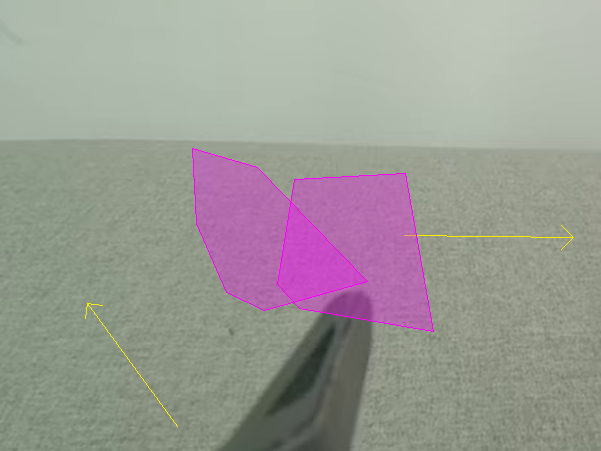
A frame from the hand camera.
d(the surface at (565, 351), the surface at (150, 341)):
5.2 inches.
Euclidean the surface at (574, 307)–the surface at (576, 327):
0.4 inches.
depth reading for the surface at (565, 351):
8.8 inches.
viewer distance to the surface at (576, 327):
9.2 inches.
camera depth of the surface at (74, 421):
9.0 inches.
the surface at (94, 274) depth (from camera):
11.8 inches.
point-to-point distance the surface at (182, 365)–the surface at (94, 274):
2.8 inches.
